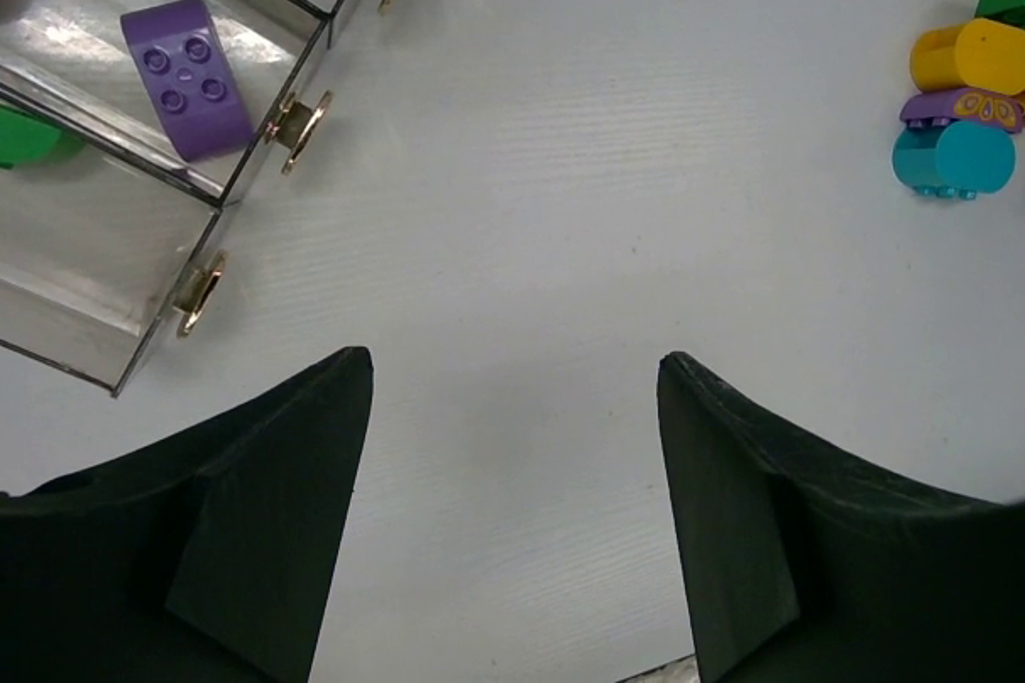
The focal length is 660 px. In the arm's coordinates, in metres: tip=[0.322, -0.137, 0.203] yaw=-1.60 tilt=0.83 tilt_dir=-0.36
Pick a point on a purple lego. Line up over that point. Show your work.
Purple lego: at (186, 78)
Going straight down, the gripper lands at: (399, 284)
Error right in the image ≈ -0.086 m
Error up in the image ≈ 0.088 m
Image right, in the arm's axes = (cos(yaw), sin(yaw)) = (cos(-1.60), sin(-1.60)) = (-0.029, -1.000)
Image up, in the arm's axes = (-sin(yaw), cos(yaw)) = (1.000, -0.029)
Move = error right × image right + error up × image up = -0.086 × (-0.029, -1.000) + 0.088 × (1.000, -0.029) = (0.090, 0.083) m
Target = tip + move = (0.322, -0.137) + (0.090, 0.083) = (0.412, -0.054) m
Distance to move = √(0.090² + 0.083²) = 0.122 m
Already lined up (within 0.02 m)? 0.122 ≥ 0.02, so no
